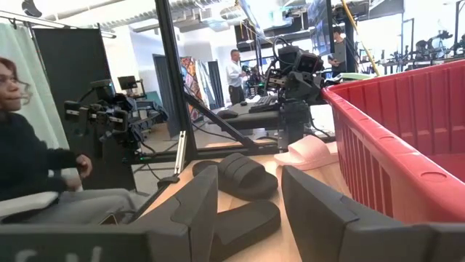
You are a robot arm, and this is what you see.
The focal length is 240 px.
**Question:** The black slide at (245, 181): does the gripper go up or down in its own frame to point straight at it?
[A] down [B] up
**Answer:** A

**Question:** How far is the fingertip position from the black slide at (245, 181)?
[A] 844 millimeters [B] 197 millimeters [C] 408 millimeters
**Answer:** C

